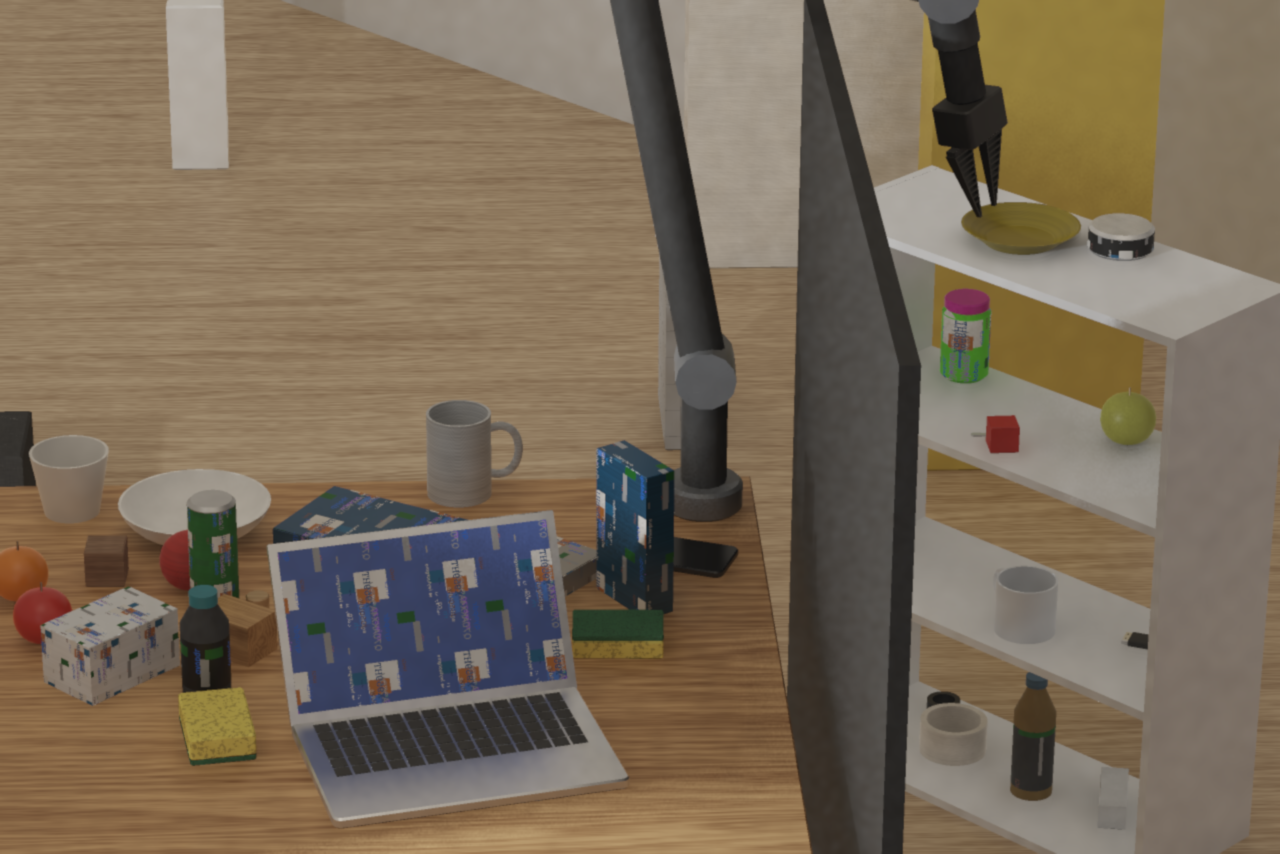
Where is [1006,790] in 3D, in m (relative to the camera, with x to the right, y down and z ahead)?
(0.500, 0.496, 5.706)

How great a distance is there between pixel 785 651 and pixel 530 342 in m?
1.190

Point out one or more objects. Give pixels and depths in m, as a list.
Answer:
- laptop (435, 670): 4.353 m
- box (635, 528): 4.524 m

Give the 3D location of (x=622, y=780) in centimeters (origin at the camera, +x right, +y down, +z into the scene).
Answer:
(-1.8, 35.6, 421.2)

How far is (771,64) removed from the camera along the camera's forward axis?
7.258 m

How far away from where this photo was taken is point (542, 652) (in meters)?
4.384

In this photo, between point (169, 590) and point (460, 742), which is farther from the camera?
point (169, 590)

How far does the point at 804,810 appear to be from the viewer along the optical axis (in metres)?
4.182

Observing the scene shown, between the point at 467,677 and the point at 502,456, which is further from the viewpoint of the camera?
the point at 502,456

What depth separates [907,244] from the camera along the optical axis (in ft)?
17.761

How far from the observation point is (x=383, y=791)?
13.734ft

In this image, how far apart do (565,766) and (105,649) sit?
1.671ft

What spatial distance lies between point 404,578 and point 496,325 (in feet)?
9.331

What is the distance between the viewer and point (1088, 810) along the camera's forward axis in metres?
5.658

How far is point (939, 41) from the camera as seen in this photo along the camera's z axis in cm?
455.2

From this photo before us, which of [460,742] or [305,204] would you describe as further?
[305,204]

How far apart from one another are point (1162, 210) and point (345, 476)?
60.73 inches

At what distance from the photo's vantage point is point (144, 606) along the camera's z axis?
4426 millimetres
